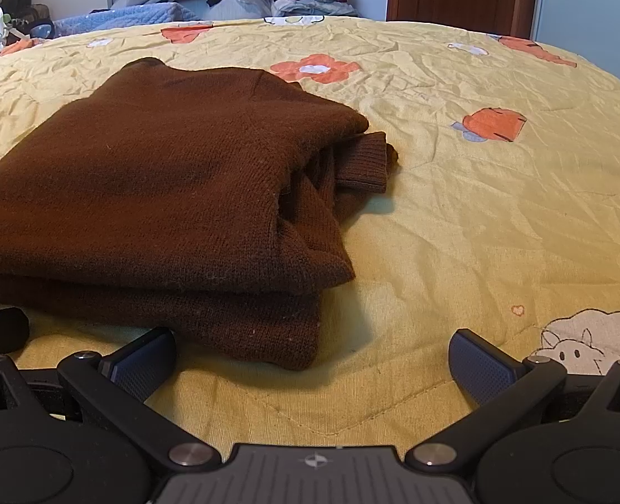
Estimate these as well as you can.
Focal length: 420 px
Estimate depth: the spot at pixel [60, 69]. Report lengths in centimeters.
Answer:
approximately 47.3 centimeters
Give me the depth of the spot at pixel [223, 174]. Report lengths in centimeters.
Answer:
approximately 15.8 centimeters
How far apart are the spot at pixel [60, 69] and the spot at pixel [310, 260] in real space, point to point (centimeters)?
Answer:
approximately 55.5 centimeters
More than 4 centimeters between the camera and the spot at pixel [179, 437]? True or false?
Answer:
true
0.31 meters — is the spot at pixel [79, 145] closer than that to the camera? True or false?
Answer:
true
